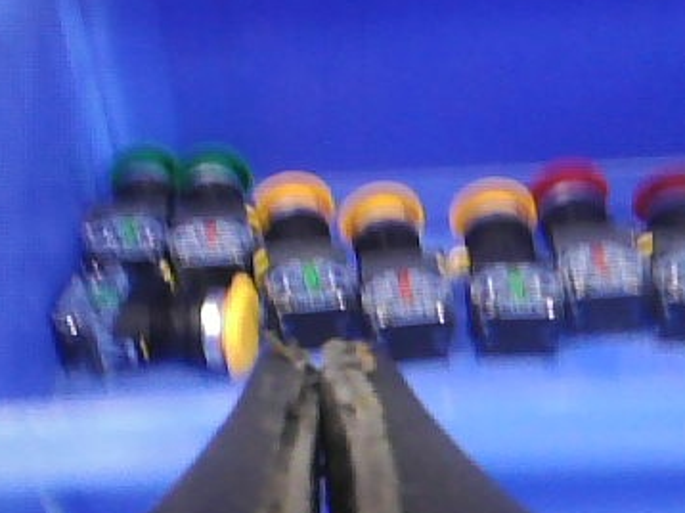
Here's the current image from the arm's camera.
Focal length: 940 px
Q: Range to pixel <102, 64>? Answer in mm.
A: approx. 428 mm
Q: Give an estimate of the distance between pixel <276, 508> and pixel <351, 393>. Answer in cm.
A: approx. 2.3 cm
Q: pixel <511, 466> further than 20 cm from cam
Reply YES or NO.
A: NO
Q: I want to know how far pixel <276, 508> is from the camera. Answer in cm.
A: approx. 7.7 cm
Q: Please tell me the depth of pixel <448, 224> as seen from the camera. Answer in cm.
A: approx. 45.1 cm
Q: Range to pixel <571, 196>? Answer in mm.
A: approx. 419 mm
